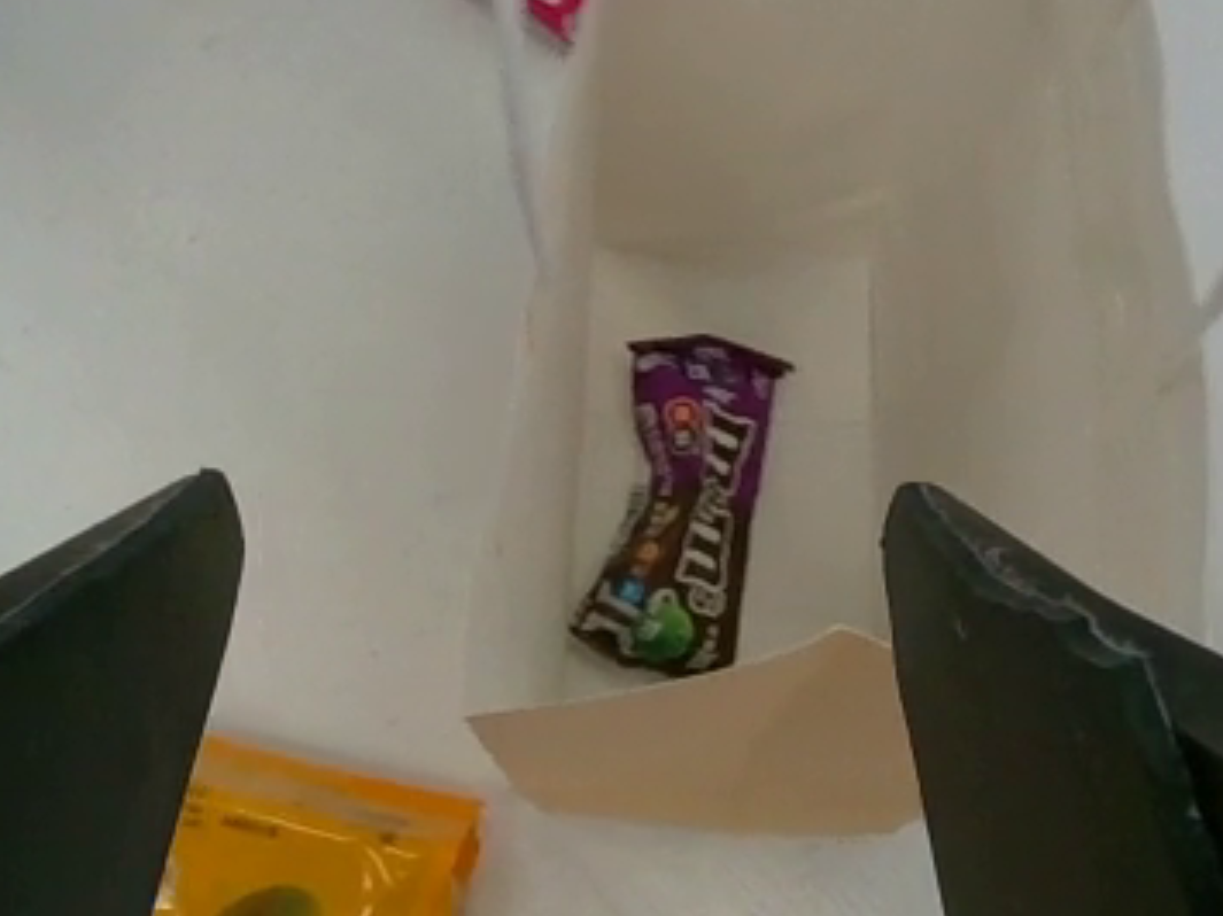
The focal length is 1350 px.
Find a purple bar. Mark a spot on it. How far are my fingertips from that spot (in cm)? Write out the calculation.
Where the fingertips would meet: pixel (560, 515), depth ≈ 14.9 cm
Purple bar: pixel (687, 501), depth ≈ 46.2 cm
Forward = object depth - fingertip depth = 46.2 - 14.9 = 31.3 cm
Right of the fingertips ≈ 3.0 cm
Down from the fingertips ≈ 3.0 cm
Total distance = √(forward² + right² + down²) = √(31.3² + 3.0² + 3.0²) = 31.6 cm
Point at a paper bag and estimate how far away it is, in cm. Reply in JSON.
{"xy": [893, 36], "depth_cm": 33.9}
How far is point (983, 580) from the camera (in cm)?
11.3
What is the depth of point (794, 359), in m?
0.50
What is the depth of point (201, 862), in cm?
37.5
